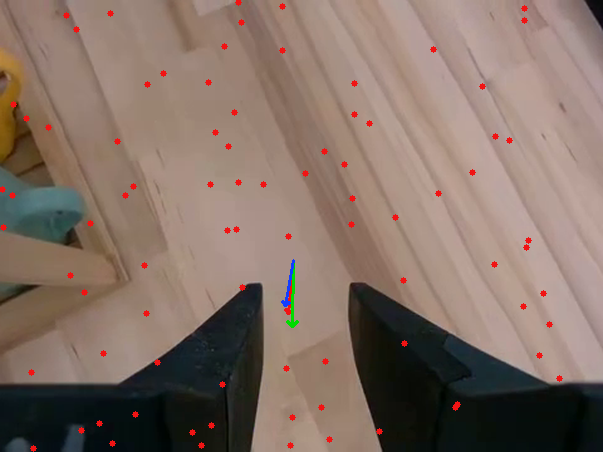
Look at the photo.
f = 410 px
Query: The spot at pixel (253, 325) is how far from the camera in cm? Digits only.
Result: 8.2
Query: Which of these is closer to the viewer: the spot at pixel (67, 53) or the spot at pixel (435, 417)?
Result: spot at pixel (435, 417)
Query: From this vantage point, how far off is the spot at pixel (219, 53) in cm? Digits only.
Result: 31.8
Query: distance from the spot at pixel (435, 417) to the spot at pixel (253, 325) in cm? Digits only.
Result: 3.6
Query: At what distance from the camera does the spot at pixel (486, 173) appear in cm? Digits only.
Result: 31.9
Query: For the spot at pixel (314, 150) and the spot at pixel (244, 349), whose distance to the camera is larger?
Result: spot at pixel (314, 150)
